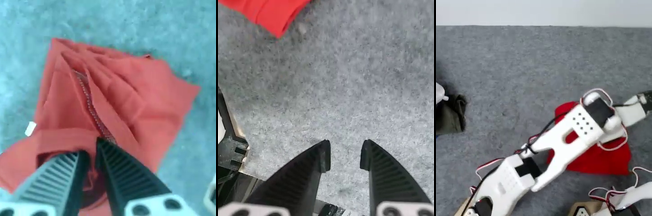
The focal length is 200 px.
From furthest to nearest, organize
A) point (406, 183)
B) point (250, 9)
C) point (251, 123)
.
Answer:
point (251, 123) → point (250, 9) → point (406, 183)

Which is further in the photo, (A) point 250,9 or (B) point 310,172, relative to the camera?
(A) point 250,9

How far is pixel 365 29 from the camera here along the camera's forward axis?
0.562 ft

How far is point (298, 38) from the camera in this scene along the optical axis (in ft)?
0.558

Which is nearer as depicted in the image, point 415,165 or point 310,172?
point 310,172

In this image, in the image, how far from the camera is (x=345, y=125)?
21.5 cm

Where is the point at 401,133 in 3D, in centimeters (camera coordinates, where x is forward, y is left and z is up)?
(22.8, -8.5, -2.8)

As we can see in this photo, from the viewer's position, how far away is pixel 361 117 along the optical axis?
8.36 inches

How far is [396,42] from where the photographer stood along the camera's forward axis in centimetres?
17.8

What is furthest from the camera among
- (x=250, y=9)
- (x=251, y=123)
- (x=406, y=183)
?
(x=251, y=123)

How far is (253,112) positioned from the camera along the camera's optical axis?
0.645 ft

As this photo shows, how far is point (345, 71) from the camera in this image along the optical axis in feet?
0.614

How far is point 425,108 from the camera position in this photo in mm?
216

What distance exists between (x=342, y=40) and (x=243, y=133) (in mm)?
147

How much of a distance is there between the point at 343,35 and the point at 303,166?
11.6 cm

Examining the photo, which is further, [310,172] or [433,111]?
[433,111]

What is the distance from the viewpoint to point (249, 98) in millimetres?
190

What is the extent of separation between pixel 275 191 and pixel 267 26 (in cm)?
12.4

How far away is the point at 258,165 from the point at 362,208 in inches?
6.01

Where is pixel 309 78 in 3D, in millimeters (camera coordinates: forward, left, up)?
(188, 15, 27)

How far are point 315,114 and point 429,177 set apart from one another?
0.182 meters

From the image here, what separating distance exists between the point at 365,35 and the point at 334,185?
18.2cm

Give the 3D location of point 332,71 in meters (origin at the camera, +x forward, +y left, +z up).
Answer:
(0.186, -0.006, 0.033)
